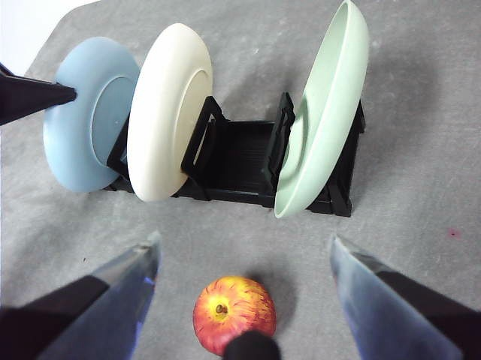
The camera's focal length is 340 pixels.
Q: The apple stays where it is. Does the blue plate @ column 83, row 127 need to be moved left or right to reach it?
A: right
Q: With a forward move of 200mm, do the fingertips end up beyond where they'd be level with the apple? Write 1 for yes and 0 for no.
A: 1
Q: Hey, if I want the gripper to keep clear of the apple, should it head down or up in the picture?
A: up
